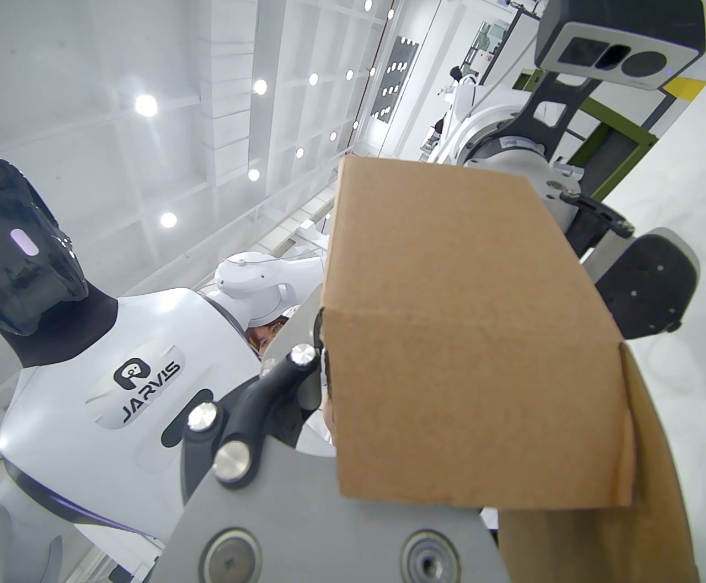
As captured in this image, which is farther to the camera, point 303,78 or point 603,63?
point 303,78

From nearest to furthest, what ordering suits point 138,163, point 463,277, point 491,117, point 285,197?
1. point 463,277
2. point 491,117
3. point 138,163
4. point 285,197

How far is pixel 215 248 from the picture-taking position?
501.5 cm

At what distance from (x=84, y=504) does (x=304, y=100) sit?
5940 mm

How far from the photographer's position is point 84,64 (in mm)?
2521

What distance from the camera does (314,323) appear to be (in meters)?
0.097

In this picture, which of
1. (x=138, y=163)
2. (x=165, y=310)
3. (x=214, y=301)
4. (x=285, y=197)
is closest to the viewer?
(x=165, y=310)

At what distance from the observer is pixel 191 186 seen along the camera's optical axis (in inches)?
170.30

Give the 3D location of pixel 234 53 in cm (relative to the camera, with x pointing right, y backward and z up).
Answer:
(-169.7, -371.6, 329.7)

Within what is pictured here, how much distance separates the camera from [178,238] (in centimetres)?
447.9

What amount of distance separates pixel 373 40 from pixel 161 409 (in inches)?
288.53

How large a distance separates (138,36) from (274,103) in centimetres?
207.8

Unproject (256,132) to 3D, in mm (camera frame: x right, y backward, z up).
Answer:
(-1689, -4713, 2616)

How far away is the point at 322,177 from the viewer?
667.1 cm

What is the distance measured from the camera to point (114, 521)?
237 millimetres

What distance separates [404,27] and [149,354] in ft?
23.319

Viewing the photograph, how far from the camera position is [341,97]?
5.740 metres

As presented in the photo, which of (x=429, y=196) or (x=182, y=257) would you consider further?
(x=182, y=257)

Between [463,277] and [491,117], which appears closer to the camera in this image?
[463,277]

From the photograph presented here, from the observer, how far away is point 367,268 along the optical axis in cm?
7.0

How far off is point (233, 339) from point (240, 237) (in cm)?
551.7

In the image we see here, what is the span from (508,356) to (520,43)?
60.86 inches

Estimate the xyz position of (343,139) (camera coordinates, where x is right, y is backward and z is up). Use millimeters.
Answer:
(-119, -6654, 3482)
